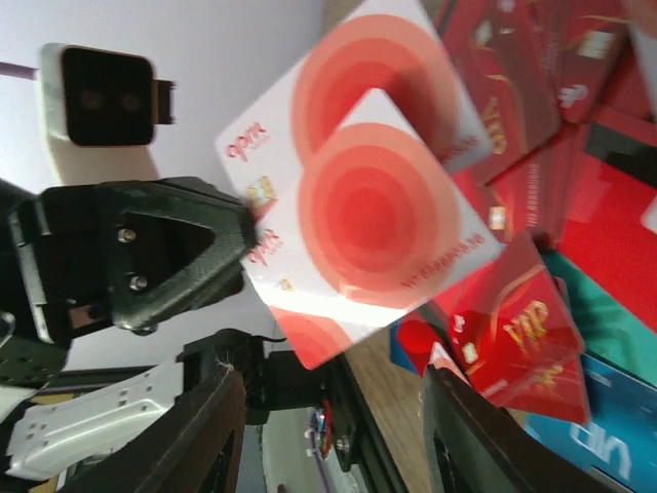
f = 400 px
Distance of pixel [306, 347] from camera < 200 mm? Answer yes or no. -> yes
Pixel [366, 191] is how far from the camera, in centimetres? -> 11.2 cm
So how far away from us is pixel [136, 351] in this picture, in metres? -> 0.705 m
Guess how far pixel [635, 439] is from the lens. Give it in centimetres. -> 13.0 cm
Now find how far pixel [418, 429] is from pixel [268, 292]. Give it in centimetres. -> 18.9 cm
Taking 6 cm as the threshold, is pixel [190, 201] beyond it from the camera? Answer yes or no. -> yes
